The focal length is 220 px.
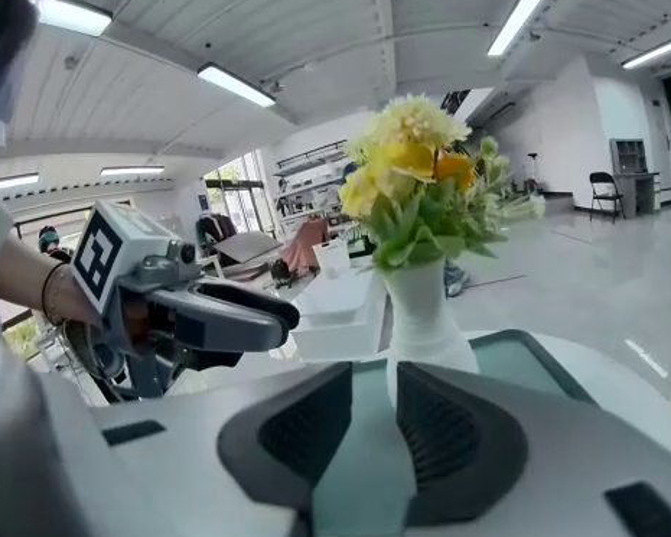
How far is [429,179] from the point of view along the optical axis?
13.0 cm

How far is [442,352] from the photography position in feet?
0.567

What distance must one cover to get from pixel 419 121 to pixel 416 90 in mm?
4307

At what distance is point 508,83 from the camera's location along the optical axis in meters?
2.371

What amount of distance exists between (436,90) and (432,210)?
14.470 feet

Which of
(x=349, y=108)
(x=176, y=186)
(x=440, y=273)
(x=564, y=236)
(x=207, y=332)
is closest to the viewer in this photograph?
(x=207, y=332)

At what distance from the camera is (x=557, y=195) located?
3031 mm

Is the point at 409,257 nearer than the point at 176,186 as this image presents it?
Yes

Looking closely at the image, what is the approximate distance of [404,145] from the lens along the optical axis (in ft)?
0.439

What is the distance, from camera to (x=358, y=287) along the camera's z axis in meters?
1.343

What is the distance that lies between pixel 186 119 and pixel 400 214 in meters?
3.956

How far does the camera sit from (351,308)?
1.129m

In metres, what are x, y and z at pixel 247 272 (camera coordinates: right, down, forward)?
(-1.882, 0.088, 4.583)

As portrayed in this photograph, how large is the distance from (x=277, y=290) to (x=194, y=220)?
13.224 ft

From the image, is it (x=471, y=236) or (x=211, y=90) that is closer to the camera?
(x=471, y=236)

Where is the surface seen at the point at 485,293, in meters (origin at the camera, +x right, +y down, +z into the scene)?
(1.213, 0.225, 1.519)

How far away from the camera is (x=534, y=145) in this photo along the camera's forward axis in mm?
3249

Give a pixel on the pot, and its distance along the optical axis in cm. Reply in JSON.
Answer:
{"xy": [417, 308], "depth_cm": 16.9}
